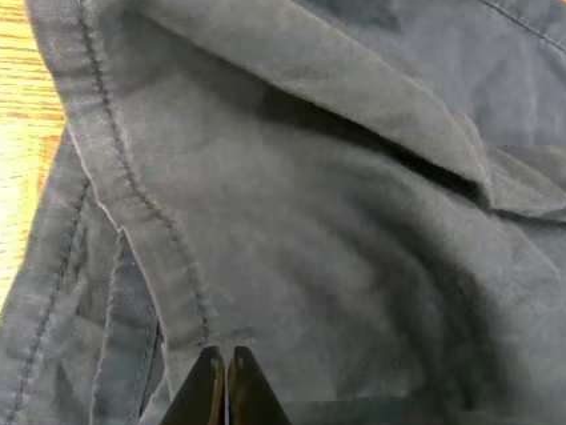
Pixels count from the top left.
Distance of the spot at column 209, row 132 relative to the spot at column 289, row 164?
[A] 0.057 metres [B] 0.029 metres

[B] 0.029 metres

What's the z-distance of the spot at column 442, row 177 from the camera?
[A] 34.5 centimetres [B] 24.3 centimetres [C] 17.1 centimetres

[C] 17.1 centimetres

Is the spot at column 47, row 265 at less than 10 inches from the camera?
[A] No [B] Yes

[B] Yes

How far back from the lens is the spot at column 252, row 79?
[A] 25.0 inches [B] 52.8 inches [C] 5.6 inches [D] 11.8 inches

[C] 5.6 inches

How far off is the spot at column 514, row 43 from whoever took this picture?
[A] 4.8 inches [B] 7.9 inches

[B] 7.9 inches

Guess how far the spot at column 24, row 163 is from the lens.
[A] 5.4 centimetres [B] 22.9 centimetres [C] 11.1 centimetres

[C] 11.1 centimetres

